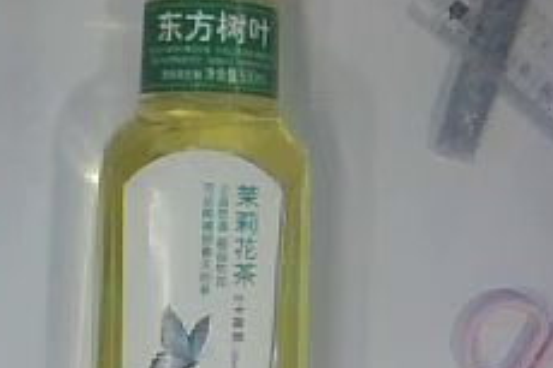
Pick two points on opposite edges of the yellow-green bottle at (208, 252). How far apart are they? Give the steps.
Real size ≈ 5.8 cm
Opposite edges: (102, 252), (306, 252)
Apparent size = 306 - 102 = 204 px
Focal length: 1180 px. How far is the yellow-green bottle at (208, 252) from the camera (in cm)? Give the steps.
Distance = focal length · real size / apparent size = 1180 · 5.8 / 204 = 33.5 cm
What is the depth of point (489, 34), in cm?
39.9
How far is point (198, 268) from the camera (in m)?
0.327
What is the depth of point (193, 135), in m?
0.332
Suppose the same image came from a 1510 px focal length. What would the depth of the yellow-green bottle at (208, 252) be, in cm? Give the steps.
Distance = focal length · real size / apparent size = 1510 · 5.8 / 204 = 42.9 cm
